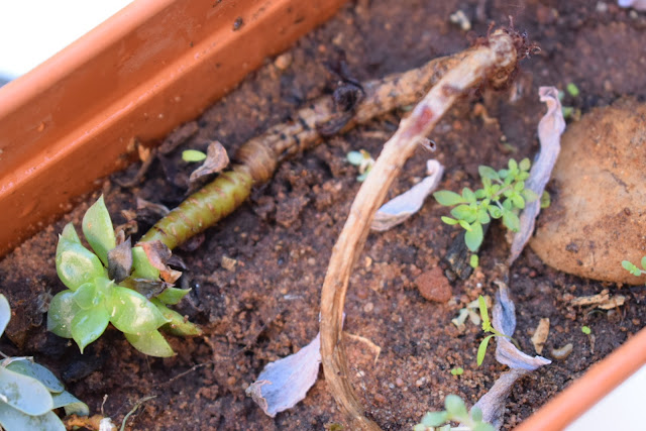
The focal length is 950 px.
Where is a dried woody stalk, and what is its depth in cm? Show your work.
Location: (289, 145)
Endpoints: (140, 239), (467, 51)
Apparent size = √((467 − 140)² + (239 − 51)²) = 377 px
Real size ≈ 12.2 cm
Depth = focal length × real size / apparent size = 950 × 12.2 / 377 = 30.7 cm
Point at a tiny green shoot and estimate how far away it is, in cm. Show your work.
Location: (490, 201)
Endpoints: (448, 224), (528, 176)
Apparent size = √((528 − 448)² + (224 − 176)²) = 93 px
Real size ≈ 2.8 cm
Depth = focal length × real size / apparent size = 950 × 2.8 / 93 = 28.6 cm
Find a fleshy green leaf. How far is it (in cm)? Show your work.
Location: (99, 229)
Endpoints: (95, 202), (106, 265)
Apparent size = √((106 − 95)² + (265 − 202)²) = 64 px
Real size ≈ 1.8 cm
Depth = focal length × real size / apparent size = 950 × 1.8 / 64 = 26.7 cm
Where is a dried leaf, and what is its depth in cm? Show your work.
Location: (540, 166)
Endpoints: (510, 264), (556, 89)
Apparent size = √((556 − 510)² + (264 − 89)²) = 181 px
Real size ≈ 5.8 cm
Depth = focal length × real size / apparent size = 950 × 5.8 / 181 = 30.4 cm
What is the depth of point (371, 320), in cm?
29.0
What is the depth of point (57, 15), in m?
0.306
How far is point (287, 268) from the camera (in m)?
0.300
